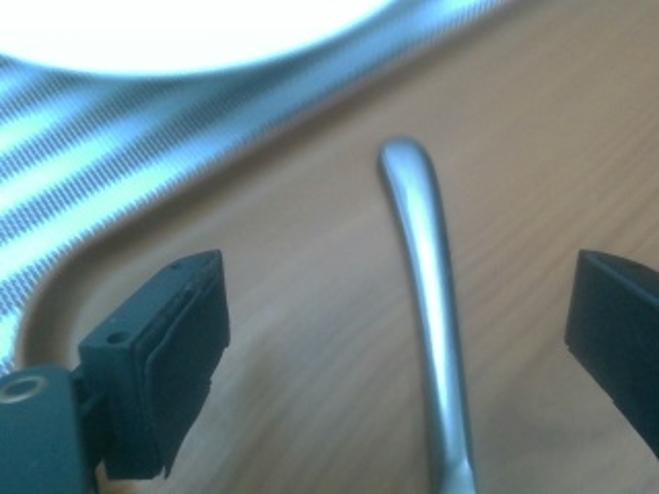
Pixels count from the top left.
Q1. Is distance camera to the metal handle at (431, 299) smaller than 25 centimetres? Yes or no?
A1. Yes

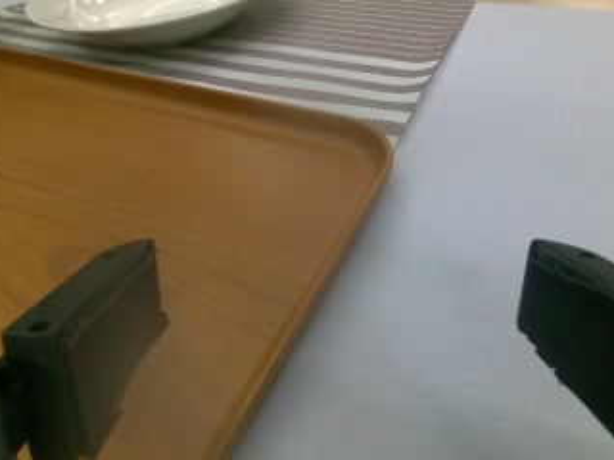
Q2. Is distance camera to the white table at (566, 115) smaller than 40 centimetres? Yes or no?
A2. Yes

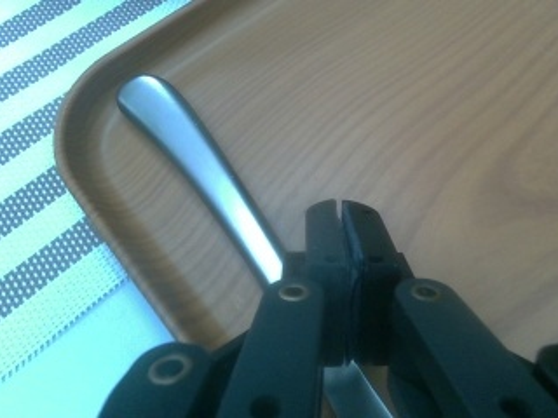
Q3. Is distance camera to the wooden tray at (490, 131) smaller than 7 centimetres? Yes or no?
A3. No

